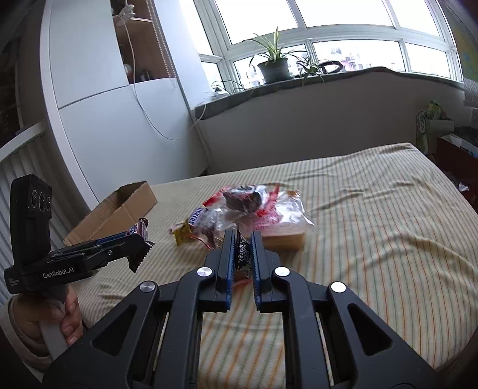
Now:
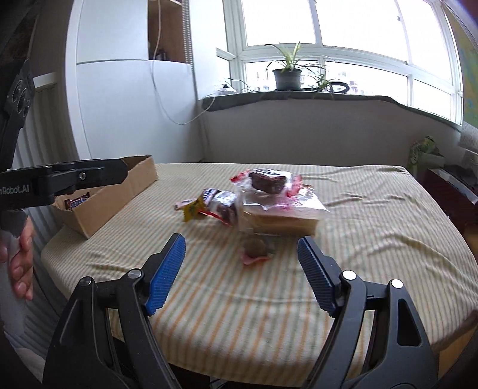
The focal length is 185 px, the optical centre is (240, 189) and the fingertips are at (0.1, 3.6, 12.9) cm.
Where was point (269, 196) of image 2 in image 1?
[246, 215]
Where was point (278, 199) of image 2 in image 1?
[256, 218]
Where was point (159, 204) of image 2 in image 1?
[157, 229]
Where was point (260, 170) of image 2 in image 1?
[235, 186]
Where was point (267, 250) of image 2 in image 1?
[249, 272]
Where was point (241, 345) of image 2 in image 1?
[217, 368]
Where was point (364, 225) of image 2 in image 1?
[363, 228]
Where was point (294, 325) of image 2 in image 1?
[268, 353]
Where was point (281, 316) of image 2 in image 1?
[257, 343]
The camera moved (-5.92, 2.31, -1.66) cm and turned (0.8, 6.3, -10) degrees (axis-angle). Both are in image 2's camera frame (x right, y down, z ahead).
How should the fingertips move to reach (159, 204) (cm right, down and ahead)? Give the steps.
Same point in image 1: (157, 229)
Lens distortion: too large to triangulate
Depth ~ 33.1 cm
Right of the camera ~ -15.6 cm
Down from the camera ~ 3.0 cm
From the fingertips = (right, down, depth) - fingertips = (-15.6, 3.0, 33.1) - (0.1, 3.6, 12.9) = (-15.7, -0.6, 20.2) cm
Between the fingers? no
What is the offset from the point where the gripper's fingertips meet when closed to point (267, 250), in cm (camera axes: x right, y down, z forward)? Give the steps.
Same point in image 1: (249, 272)
Lens distortion: small
With the camera's turn undone = (249, 272) rotated by (-0.8, -6.3, 10) degrees = (214, 274)
Disparity in x = 214 - 267 = -53 px
Pixels from centre = 214 - 240 = -26 px
Depth = (focal length * move right - pixels from centre * move ahead) / disparity = (185 * (-5.92) - (-26) * (-1.66)) / (-53) = (-1095.2 - 43.16) / (-53) = -1138.36 / (-53) = 21.5 cm
Right of the camera ~ 3.4 cm
Down from the camera ~ 7.4 cm
From the fingertips = (right, down, depth) - fingertips = (3.4, 7.4, 21.5) - (0.1, 3.6, 12.9) = (3.3, 3.8, 8.6) cm
Between the fingers? no
